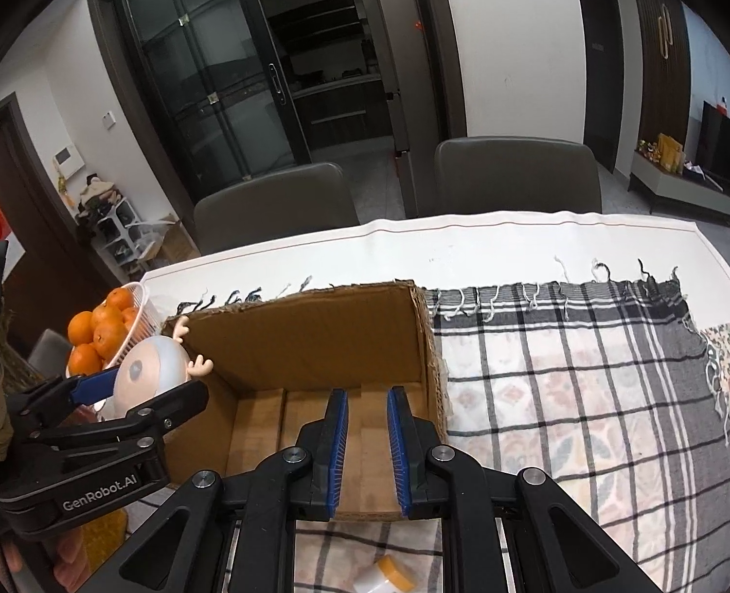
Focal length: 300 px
In this image, the depth of the checked cloth near 580,374 is roughly 0.262m.
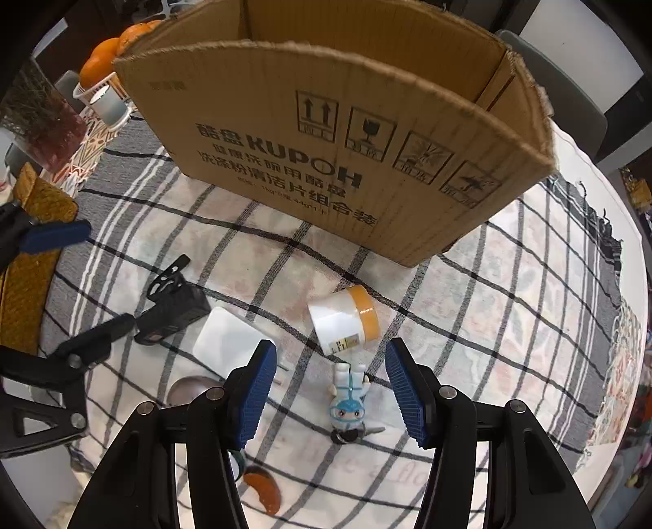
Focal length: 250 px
In this image, the depth of the small blue-and-white figurine near 346,401 is roughly 0.158m.
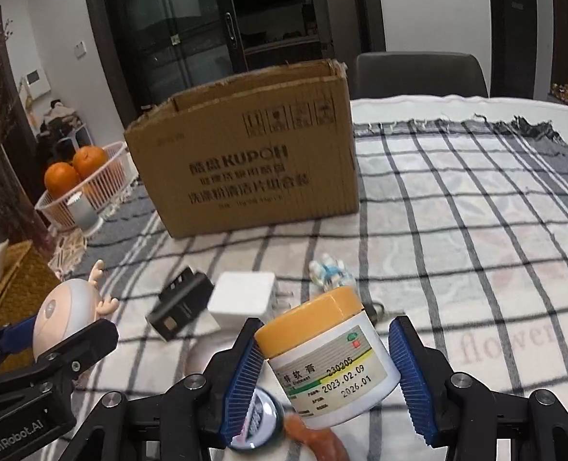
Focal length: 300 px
In this image, the depth of the small figure keychain near 332,275 is roughly 0.230m.
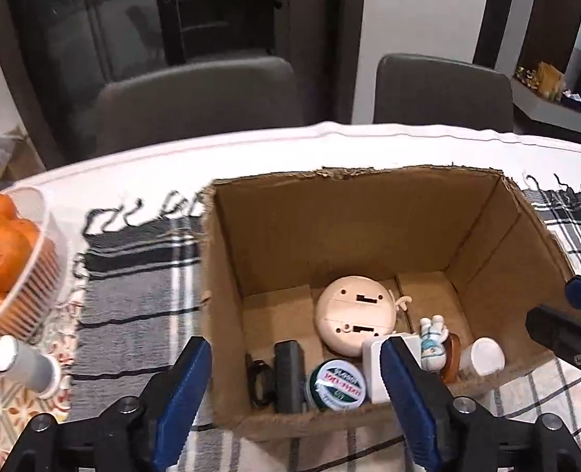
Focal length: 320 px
In this image, the depth of the tin near 335,385 is roughly 0.225m.
